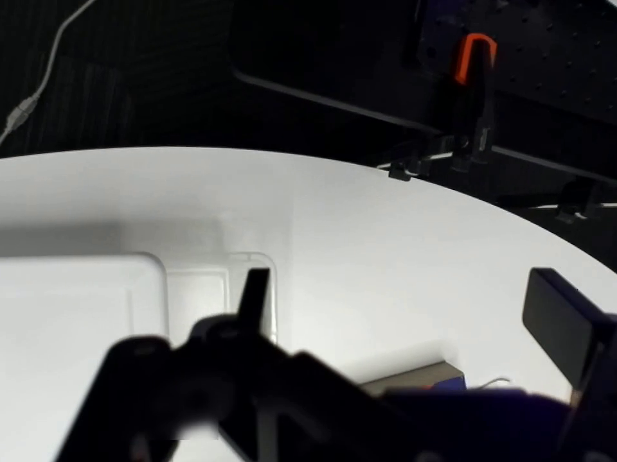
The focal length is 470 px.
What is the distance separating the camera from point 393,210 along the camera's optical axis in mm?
538

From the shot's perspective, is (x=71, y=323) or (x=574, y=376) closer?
(x=574, y=376)

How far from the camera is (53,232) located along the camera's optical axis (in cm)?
44.8

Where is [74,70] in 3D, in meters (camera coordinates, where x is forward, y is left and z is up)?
(1.168, 0.578, 0.397)

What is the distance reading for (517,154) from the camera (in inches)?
16.41

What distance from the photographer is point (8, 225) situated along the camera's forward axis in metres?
0.44

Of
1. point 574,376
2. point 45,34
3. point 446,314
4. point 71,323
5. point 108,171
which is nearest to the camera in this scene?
point 574,376

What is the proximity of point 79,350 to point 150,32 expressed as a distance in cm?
108.1

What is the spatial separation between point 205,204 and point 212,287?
0.282 feet

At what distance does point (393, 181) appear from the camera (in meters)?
0.54

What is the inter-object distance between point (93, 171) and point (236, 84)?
875 mm

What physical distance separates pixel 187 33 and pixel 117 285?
41.83 inches

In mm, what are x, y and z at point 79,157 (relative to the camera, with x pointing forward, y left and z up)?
(448, 218, 70)

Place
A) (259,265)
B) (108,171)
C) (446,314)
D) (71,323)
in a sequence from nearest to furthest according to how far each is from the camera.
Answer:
(71,323)
(108,171)
(259,265)
(446,314)

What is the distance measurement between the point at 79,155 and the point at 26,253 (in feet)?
0.34

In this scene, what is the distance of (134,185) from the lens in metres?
0.46

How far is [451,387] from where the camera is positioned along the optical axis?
0.52 meters

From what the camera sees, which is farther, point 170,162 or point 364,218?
point 364,218

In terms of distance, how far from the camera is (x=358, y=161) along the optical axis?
0.55m

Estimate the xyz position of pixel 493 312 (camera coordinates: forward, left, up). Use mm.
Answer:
(580, -227, -101)

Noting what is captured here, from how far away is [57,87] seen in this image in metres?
1.16

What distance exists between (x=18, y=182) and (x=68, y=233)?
6.3 cm

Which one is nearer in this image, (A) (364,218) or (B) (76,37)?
(A) (364,218)
